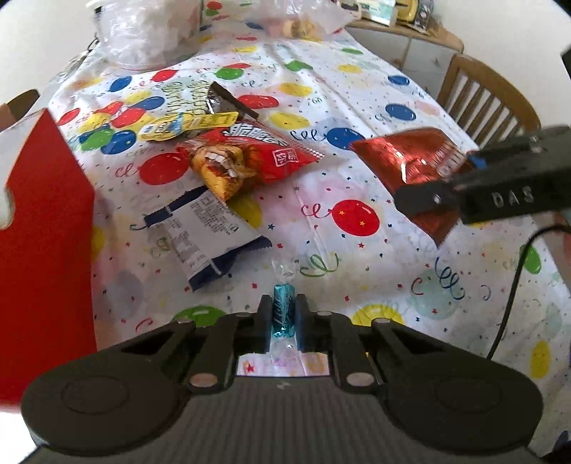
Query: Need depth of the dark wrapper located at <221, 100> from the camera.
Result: 24.5 cm
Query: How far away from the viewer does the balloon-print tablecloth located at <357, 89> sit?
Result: 34.5 cm
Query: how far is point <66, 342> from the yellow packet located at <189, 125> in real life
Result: 22.5 cm
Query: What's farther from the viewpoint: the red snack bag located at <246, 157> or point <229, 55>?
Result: Point <229, 55>
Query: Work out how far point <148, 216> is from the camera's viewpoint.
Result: 19.4 cm
